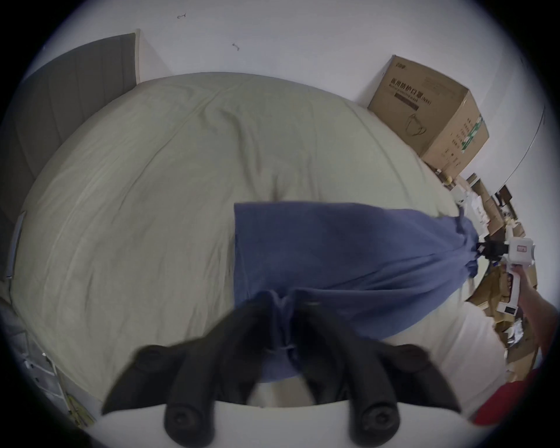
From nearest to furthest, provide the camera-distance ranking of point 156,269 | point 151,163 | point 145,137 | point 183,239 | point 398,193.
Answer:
1. point 156,269
2. point 183,239
3. point 151,163
4. point 145,137
5. point 398,193

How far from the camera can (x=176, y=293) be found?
0.373 ft

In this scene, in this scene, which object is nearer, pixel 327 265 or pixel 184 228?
pixel 184 228

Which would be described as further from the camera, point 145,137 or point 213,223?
point 145,137

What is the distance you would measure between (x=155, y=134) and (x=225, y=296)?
301 mm

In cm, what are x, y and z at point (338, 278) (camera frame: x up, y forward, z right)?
(-6.2, 17.6, 6.7)

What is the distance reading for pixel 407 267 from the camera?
198mm

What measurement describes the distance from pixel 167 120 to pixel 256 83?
1.580ft

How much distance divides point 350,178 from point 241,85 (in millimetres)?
544

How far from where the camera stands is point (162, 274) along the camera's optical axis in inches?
4.65

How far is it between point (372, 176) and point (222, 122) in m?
0.307

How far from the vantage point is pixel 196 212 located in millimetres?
158

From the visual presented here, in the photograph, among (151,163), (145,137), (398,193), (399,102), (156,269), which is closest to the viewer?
(156,269)

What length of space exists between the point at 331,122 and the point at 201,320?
0.515m

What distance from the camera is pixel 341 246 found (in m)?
0.202

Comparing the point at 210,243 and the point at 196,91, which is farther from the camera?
the point at 196,91

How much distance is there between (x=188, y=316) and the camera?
108 millimetres

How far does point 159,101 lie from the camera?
0.301 meters

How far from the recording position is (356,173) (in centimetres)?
26.9

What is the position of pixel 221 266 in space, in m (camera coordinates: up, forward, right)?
(-0.037, 0.137, -0.051)

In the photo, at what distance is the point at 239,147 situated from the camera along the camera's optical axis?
0.231m

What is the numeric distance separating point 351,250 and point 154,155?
0.312m

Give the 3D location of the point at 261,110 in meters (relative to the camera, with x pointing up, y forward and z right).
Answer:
(0.270, 0.333, -0.045)
